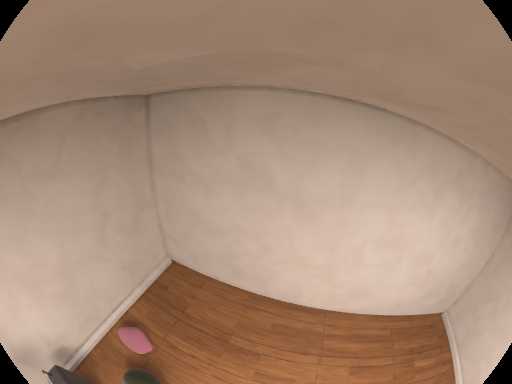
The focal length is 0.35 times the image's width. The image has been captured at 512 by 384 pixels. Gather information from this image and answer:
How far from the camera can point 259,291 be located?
2411 mm

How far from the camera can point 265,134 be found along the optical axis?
1515 millimetres

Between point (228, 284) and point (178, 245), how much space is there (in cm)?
101.0

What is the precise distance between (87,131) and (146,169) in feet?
3.300

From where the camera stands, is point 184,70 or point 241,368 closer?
point 184,70

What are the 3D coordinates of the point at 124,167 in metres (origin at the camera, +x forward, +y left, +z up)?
(1.705, 1.552, 0.289)

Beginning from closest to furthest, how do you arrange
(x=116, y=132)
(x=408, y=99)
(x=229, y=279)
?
(x=408, y=99) → (x=116, y=132) → (x=229, y=279)

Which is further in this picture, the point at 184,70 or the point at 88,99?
the point at 88,99

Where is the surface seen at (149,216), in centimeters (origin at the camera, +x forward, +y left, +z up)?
(227.0, 154.8, -35.6)

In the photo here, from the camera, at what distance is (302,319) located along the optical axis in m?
2.053

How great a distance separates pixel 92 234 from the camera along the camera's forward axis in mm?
1356

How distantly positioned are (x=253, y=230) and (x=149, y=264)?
6.129 feet

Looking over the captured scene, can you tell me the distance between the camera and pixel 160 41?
35.2 cm

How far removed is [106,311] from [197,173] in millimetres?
2358

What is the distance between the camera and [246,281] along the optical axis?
7.863 feet

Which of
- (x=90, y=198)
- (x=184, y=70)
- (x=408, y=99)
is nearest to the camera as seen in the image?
(x=408, y=99)

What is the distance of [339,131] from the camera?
1.304 metres

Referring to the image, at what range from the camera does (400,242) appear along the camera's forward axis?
1.450 metres

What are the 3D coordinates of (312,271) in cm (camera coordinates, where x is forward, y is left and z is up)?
(194.9, -68.4, -96.3)

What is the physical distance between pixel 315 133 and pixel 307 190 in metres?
0.520

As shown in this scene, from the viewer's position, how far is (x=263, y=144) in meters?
1.557

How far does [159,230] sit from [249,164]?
1.916m
